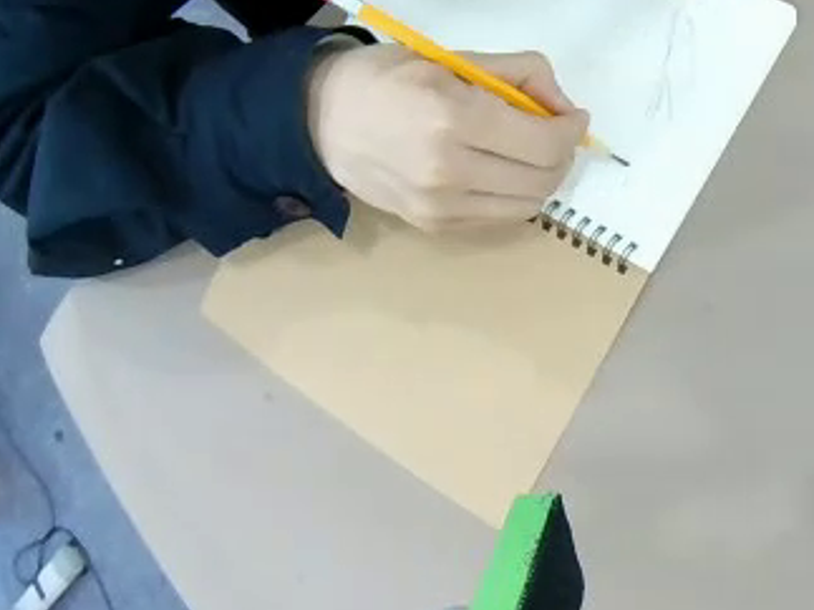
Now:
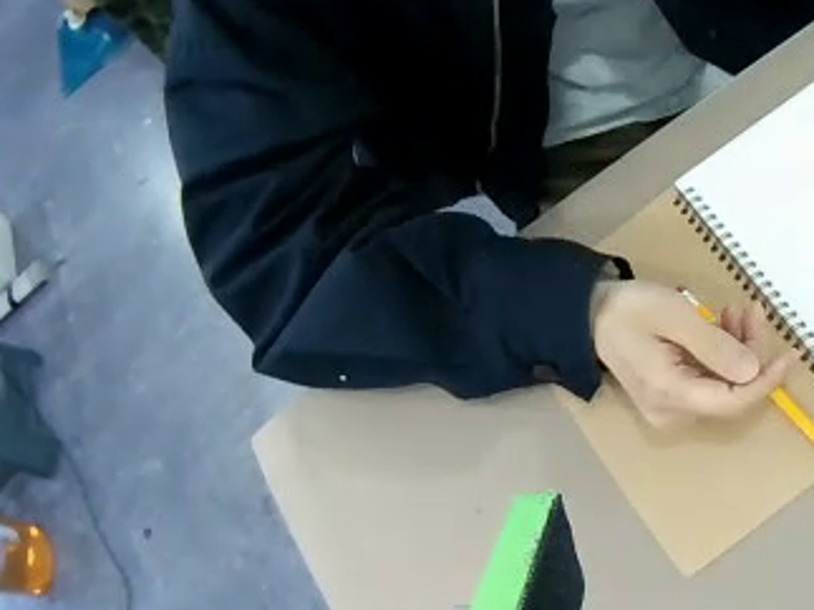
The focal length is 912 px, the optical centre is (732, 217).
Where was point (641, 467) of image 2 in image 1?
[443, 319]
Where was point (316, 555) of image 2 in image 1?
[117, 467]
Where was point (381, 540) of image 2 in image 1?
[176, 441]
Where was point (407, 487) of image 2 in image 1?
[193, 374]
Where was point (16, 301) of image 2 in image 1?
out of view
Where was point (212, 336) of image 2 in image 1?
hidden
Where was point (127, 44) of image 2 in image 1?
out of view
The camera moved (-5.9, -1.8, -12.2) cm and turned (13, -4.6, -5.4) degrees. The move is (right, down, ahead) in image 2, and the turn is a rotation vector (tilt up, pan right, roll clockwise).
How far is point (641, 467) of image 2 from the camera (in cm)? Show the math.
In image 1: (443, 319)
Lens distortion: too large to triangulate
Depth ≈ 53.2 cm
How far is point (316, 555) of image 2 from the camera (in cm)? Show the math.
In image 1: (117, 467)
Lens distortion: too large to triangulate
Depth ≈ 53.8 cm
